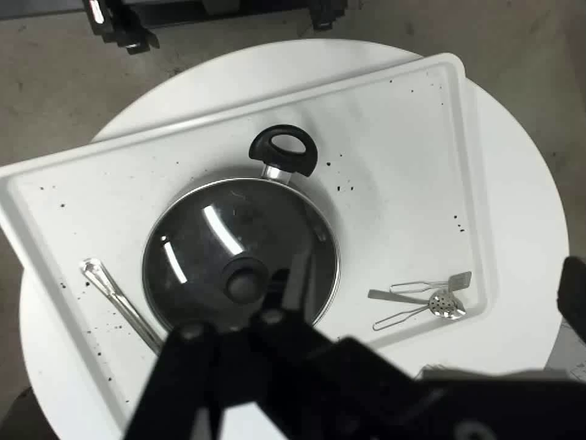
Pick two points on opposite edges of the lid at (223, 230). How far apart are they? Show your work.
Physical size ≈ 23.1 cm
Opposite edges: (149, 238), (325, 221)
Size in pixels = √((325 - 149)² + (238 - 221)²) = 177 px
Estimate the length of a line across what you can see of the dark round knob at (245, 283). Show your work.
Physical size ≈ 4.7 cm
Opposite edges: (245, 268), (245, 304)
Size in pixels = 304 - 268 = 36 px
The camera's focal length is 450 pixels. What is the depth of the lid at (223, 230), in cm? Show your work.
Distance = focal length × physical size / size in pixels = 450 × 23.1 / 177 = 58.7 cm
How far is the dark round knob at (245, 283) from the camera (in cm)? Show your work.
Distance = focal length × physical size / size in pixels = 450 × 4.7 / 36 = 58.8 cm
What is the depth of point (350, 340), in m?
0.100
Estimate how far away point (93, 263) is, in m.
0.659
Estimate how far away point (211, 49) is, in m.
1.294
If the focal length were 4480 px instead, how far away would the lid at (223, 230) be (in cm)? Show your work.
Distance = focal length × physical size / size in pixels = 4480 × 23.1 / 177 = 584.7 cm
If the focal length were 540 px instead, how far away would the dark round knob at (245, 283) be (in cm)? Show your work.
Distance = focal length × physical size / size in pixels = 540 × 4.7 / 36 = 70.5 cm
